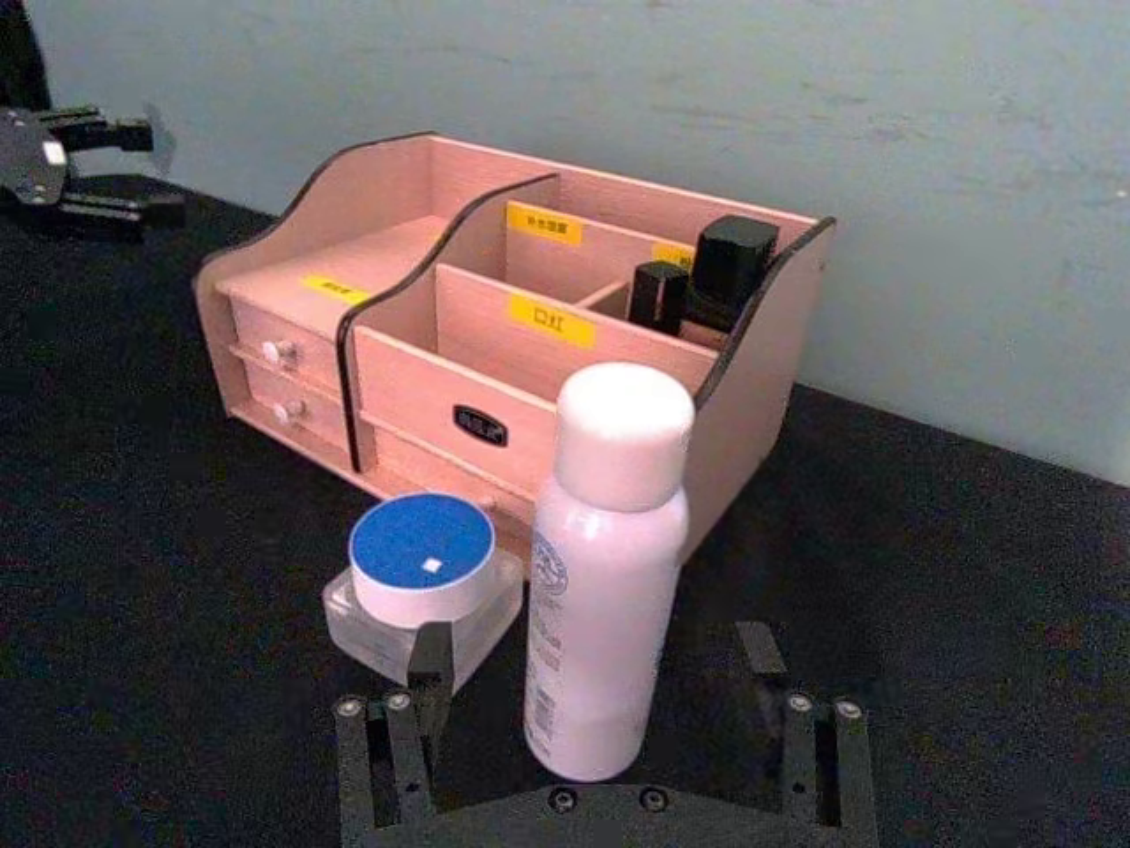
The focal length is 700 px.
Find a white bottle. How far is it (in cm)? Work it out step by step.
Pixel: (610, 522)
Edges: (532, 562), (676, 582)
Span in pixels = √((676 - 532)² + (582 - 562)²) = 145 px
Physical span ≈ 4.1 cm
Depth = focal length · physical span / span in pixels = 700 · 4.1 / 145 = 19.8 cm
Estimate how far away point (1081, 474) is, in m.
0.408
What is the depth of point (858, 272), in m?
0.449
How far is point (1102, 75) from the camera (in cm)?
34.3
